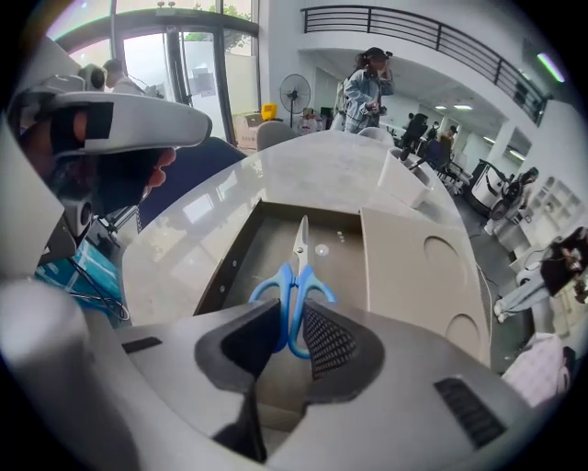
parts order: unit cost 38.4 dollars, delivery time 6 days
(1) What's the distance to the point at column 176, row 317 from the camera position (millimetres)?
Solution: 120
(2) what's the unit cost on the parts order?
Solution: the unit cost is 38.4 dollars.
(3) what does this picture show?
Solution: it shows a gripper's view of blue-handled scissors in a shallow open box on a table, with people in the room behind.
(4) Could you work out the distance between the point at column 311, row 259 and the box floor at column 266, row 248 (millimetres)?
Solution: 65
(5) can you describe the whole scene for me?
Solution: a gripper is reaching over an open box on a shiny, pale table, with a pair of blue-handled scissors between its jaws. behind the table is a bright indoor space with big windows, a standing fan and several people. there's also an upper level with a dark railing.
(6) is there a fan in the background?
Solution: yes, a standing fan
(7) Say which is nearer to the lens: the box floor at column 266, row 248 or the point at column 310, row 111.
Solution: box floor at column 266, row 248
